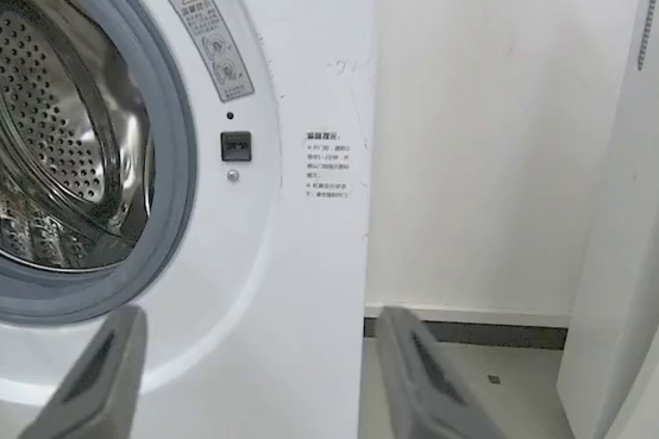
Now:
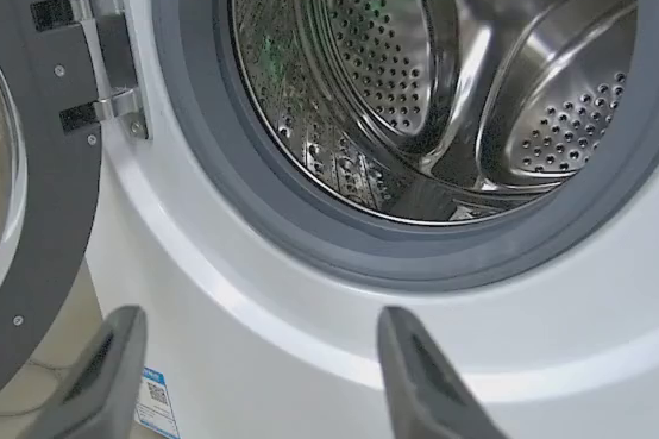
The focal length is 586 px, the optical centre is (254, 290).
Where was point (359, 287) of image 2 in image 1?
[31, 326]
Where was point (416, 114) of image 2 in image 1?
[97, 185]
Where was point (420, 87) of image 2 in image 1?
[95, 163]
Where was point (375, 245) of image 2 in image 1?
[45, 292]
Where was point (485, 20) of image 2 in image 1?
[130, 110]
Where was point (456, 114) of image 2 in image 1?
[127, 183]
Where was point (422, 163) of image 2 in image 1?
[110, 224]
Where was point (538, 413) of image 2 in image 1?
[170, 393]
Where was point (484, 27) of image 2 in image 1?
[131, 115]
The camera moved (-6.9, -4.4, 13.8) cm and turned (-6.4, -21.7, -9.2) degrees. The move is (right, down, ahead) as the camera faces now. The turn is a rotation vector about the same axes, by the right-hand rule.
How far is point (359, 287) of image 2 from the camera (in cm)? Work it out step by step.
Same point in image 1: (31, 326)
Lens distortion: small
With the camera's turn undone = (31, 326) rotated by (6.4, 21.7, 9.2) degrees = (264, 243)
Parallax in x = 264 - 359 = -95 px
Pixels from centre = 264 - 254 = 10 px
Depth = (focal length * move right - pixels from centre * move ahead) / parallax = (586 * (-6.9) - 10 * 13.8) / (-95) = (-4043.4 - 138) / (-95) = -4181.4 / (-95) = 44.0 cm
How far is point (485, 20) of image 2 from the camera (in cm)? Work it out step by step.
Same point in image 1: (130, 110)
Lens distortion: small
With the camera's turn undone = (130, 110) rotated by (6.4, 21.7, 9.2) degrees = (391, 34)
Parallax in x = 391 - 485 = -94 px
Pixels from centre = 391 - 254 = 137 px
Depth = (focal length * move right - pixels from centre * move ahead) / parallax = (586 * (-6.9) - 137 * 13.8) / (-94) = (-4043.4 - 1890.6) / (-94) = -5934 / (-94) = 63.1 cm
